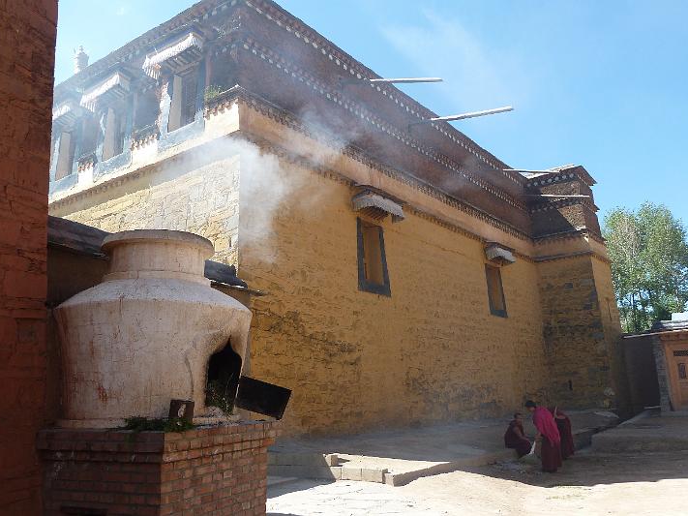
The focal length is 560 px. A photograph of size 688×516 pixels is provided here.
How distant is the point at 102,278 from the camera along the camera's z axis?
14.1 feet

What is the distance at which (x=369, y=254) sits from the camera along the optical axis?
473 inches

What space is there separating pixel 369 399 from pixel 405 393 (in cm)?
132

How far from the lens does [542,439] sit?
9.33 m

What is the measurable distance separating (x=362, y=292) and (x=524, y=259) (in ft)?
31.3

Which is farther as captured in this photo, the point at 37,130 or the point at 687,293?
the point at 687,293

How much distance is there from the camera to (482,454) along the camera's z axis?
8.76 m

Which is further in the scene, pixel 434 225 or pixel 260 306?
pixel 434 225

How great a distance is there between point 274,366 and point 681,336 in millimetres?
15443

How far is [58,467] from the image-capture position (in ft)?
11.6

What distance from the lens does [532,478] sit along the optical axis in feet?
27.7

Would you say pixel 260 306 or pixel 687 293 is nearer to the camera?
pixel 260 306

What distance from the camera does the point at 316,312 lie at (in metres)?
9.81

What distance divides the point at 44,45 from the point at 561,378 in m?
17.8

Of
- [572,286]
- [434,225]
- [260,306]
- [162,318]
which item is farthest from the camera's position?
[572,286]

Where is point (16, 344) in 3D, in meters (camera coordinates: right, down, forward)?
(-2.11, 0.56, 3.58)

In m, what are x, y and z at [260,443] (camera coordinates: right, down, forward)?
(-0.63, 1.40, 4.19)

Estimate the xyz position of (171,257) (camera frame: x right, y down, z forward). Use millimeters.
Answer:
(-1278, -7, 4117)

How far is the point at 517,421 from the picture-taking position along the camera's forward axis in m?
9.82

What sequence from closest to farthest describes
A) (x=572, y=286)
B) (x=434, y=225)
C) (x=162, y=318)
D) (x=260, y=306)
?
(x=162, y=318)
(x=260, y=306)
(x=434, y=225)
(x=572, y=286)

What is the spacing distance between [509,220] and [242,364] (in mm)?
15661

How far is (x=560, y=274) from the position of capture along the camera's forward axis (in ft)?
62.3

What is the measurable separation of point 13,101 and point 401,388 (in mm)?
9213
